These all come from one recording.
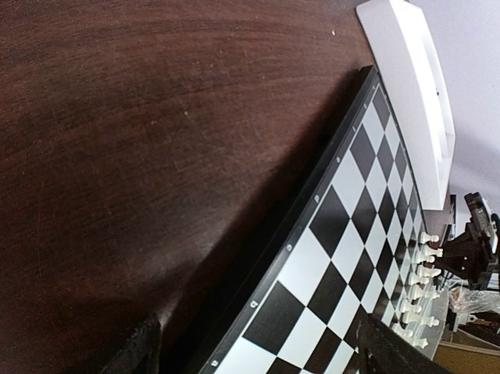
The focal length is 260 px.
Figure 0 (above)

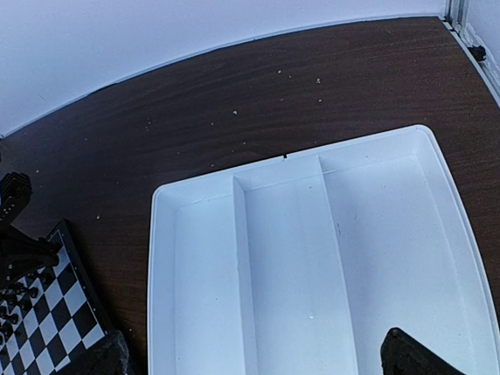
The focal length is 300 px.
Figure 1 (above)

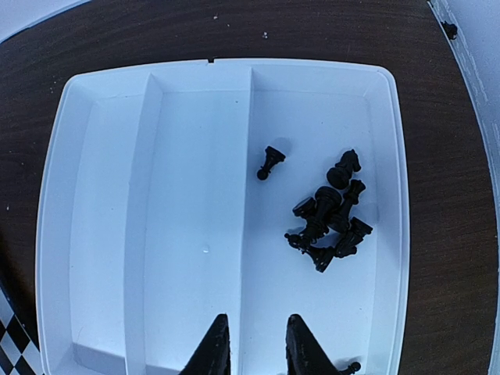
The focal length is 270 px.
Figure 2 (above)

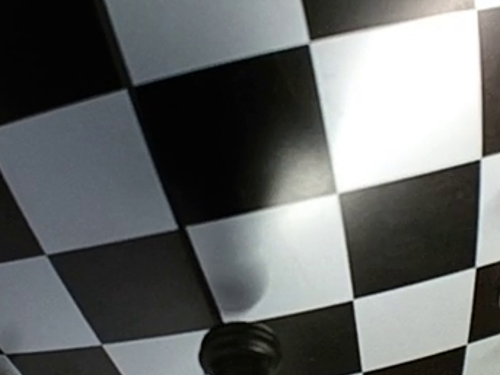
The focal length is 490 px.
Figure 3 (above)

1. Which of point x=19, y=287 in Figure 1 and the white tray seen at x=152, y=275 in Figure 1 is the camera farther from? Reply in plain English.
The more distant is point x=19, y=287 in Figure 1.
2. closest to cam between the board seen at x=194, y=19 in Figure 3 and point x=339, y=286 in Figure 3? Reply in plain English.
Closer: the board seen at x=194, y=19 in Figure 3
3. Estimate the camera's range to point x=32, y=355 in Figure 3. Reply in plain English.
Roughly 12.2 cm from the viewpoint.
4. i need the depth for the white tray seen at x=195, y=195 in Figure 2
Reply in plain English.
Maybe 19.6 cm.
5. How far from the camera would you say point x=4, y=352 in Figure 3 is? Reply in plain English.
Around 12.1 cm.
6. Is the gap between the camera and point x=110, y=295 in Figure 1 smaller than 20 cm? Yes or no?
no
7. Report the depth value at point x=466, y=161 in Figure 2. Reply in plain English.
Its depth is about 19.5 cm.
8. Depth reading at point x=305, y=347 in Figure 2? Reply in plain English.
6.8 cm from the camera.
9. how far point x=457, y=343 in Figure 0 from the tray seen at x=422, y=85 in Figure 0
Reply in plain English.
314.3 cm or so.
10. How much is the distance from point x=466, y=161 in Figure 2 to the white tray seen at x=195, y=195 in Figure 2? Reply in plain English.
Straight line: 24.6 cm.
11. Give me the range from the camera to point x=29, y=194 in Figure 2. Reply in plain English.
Around 20.9 cm.
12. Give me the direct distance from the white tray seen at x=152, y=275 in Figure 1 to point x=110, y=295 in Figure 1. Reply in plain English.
9.7 cm or so.
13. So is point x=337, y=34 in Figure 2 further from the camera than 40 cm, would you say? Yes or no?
no
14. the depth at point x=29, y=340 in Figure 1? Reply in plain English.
The depth is 27.6 cm.
